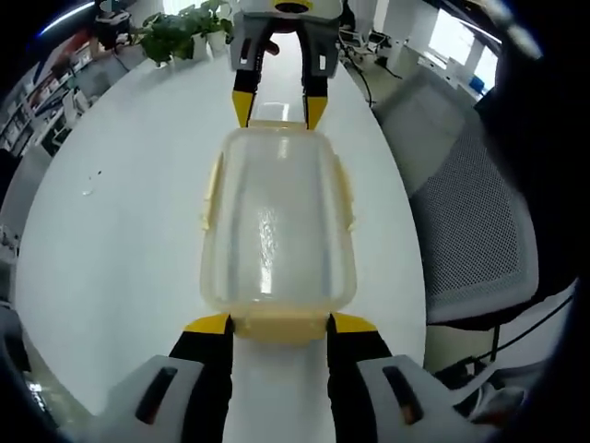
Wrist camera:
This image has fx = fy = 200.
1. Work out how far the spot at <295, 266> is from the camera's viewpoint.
15.9cm.
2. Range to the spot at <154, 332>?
16.5cm.
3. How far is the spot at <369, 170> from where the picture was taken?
27.9cm.
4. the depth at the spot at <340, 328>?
8.9cm.
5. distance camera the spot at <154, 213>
22.9cm.
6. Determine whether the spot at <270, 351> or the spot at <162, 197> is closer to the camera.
The spot at <270, 351>.
